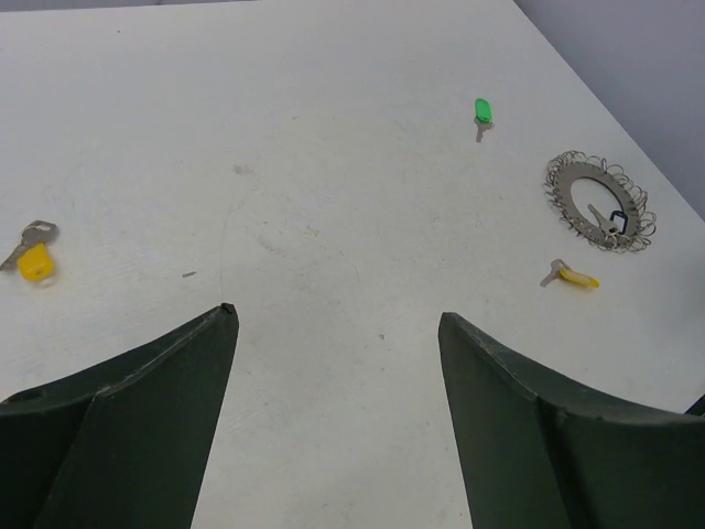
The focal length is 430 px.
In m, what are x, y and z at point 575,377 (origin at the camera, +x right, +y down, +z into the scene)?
(0.238, 0.114, 0.454)

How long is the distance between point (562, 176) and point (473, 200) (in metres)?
0.164

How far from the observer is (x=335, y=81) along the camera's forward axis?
550 millimetres

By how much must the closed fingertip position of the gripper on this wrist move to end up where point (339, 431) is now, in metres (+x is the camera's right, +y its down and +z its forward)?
(-0.004, 0.118, 0.212)

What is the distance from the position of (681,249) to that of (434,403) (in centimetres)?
46.1

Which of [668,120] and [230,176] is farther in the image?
[668,120]

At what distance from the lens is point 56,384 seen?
0.270 ft

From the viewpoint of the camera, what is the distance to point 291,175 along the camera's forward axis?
464 millimetres

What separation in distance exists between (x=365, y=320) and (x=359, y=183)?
0.530ft

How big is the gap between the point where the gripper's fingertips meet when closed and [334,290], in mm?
269

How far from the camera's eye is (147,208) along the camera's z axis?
15.73 inches

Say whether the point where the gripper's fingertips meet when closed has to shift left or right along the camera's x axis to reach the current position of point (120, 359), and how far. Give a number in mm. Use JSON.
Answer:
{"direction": "left", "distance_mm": 46}

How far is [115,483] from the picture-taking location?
0.076 metres

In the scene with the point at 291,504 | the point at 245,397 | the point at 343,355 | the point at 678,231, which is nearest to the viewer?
the point at 291,504

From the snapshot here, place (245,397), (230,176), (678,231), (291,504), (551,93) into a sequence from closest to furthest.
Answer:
(291,504)
(245,397)
(230,176)
(678,231)
(551,93)

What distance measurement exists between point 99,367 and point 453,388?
0.093m

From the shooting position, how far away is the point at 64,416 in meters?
0.063

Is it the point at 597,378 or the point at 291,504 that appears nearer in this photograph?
the point at 291,504

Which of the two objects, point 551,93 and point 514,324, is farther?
point 551,93

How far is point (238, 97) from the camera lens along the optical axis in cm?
49.1

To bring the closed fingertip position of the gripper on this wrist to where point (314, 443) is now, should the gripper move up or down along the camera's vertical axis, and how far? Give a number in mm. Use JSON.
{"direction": "down", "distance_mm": 124}

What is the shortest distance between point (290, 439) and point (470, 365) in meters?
0.275

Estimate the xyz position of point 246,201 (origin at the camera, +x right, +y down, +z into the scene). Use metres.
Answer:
(-0.104, -0.068, 0.434)

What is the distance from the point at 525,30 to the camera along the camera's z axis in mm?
748

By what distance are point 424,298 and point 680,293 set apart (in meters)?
0.372

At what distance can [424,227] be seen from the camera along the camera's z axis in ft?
1.589

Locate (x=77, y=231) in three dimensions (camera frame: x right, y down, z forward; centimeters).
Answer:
(-23.6, -3.2, 37.2)
